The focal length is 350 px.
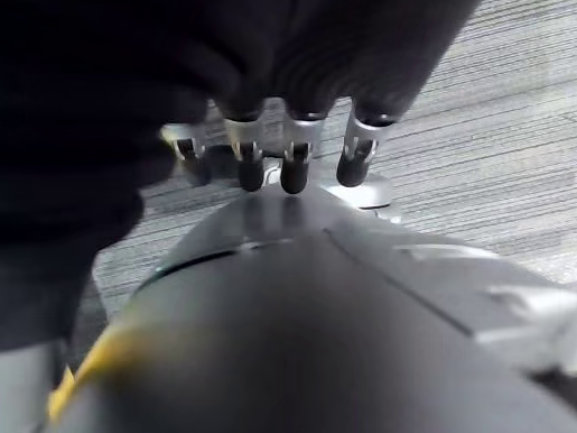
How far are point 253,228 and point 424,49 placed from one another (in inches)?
2.94

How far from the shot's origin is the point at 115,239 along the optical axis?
0.08 metres

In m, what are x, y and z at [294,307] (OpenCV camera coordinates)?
(0.001, 0.022, 0.085)

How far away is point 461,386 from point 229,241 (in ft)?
0.25

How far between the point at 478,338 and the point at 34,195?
0.10 meters

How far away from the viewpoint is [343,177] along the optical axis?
7.02 inches

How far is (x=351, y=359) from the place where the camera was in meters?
0.07

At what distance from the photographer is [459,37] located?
515mm

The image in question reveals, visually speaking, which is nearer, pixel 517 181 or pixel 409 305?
pixel 409 305

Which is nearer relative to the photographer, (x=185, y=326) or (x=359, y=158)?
(x=185, y=326)

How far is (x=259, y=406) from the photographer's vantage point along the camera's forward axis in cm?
6.7

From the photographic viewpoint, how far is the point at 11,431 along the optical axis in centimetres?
9.2

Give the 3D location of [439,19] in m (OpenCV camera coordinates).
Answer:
(0.031, -0.041, 0.076)

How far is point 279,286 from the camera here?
9.2 centimetres

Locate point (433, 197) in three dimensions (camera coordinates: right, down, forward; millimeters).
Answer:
(226, -29, 579)

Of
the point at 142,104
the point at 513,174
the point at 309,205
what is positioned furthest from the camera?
the point at 513,174

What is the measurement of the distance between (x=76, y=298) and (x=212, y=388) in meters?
0.04

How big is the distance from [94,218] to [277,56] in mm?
54

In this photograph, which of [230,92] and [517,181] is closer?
[230,92]

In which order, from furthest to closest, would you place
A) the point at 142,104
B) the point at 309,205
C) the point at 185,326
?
the point at 309,205
the point at 185,326
the point at 142,104

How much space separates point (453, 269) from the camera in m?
0.11

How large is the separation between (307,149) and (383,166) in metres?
0.46

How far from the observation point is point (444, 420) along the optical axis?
6.5 cm
